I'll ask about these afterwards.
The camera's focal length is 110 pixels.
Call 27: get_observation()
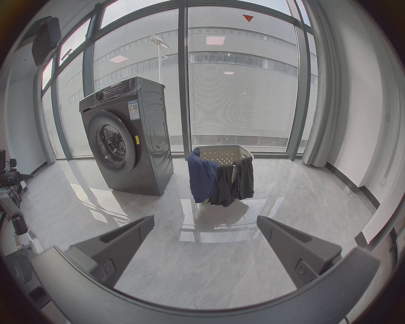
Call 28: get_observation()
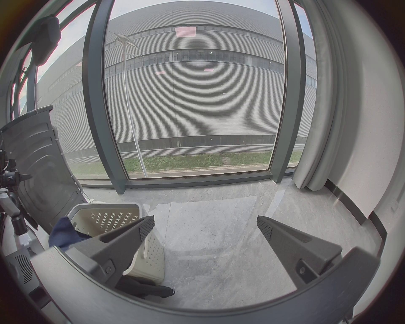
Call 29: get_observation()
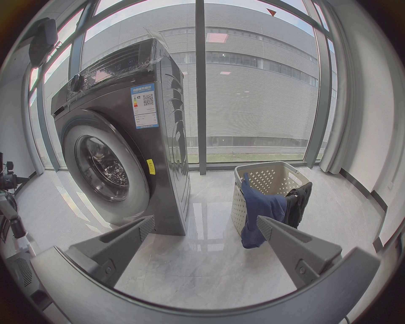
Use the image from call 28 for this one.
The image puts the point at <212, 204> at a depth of 77.0cm.
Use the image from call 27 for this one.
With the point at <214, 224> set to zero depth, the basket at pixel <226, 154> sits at 23.7cm.
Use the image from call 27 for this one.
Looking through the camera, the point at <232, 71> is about 99.1cm away.
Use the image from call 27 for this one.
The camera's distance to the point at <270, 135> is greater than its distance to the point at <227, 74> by 31.3cm.
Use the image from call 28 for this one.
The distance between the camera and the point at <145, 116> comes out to 71.1cm.
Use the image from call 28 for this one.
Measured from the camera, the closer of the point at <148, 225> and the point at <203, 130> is the point at <148, 225>.
